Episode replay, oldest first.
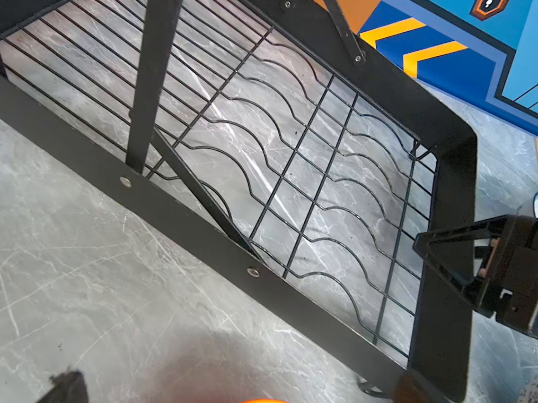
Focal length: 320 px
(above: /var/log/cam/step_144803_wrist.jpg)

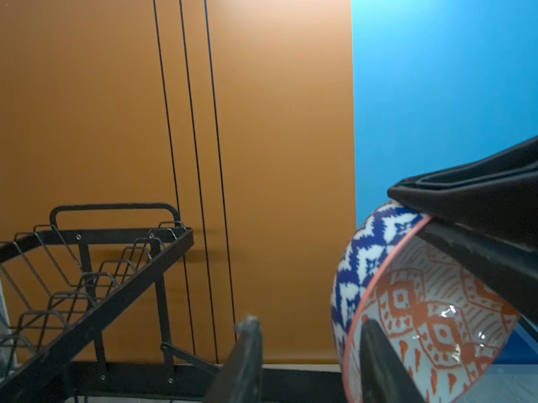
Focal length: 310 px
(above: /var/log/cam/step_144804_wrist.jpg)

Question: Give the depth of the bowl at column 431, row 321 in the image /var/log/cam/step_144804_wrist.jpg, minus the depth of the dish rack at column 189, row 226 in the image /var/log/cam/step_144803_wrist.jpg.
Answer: -4.1 centimeters

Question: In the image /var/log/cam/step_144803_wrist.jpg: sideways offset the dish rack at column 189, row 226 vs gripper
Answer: 3.4 centimeters left

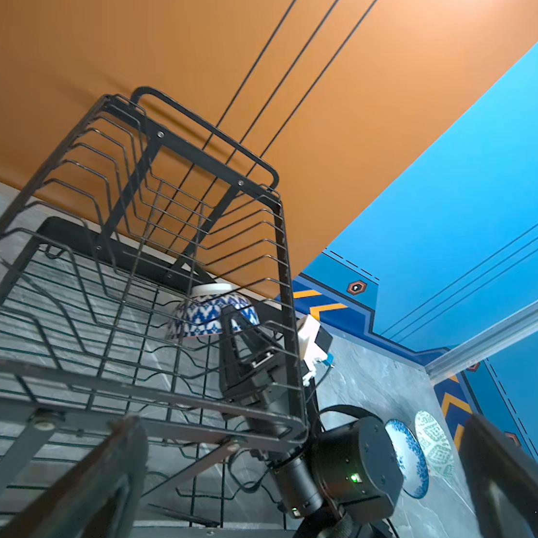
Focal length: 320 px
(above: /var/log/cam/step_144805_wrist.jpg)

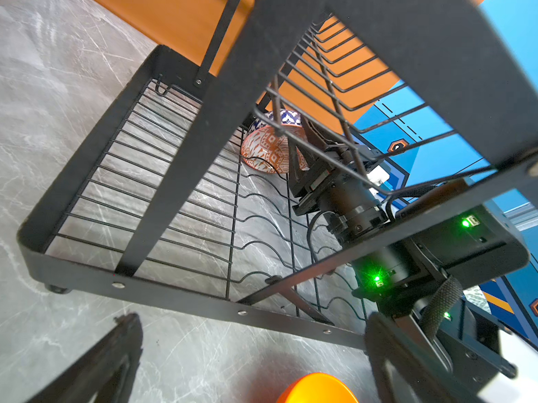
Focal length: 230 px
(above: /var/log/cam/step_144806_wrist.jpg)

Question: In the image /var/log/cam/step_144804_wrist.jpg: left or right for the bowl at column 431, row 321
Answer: right

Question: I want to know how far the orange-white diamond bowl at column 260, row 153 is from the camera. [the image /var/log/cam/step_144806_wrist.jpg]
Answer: 37.1 centimeters

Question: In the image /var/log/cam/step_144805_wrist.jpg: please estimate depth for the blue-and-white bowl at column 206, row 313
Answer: 36.3 centimeters

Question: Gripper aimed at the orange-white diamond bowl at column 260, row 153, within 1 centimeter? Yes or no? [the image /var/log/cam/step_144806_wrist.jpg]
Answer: no

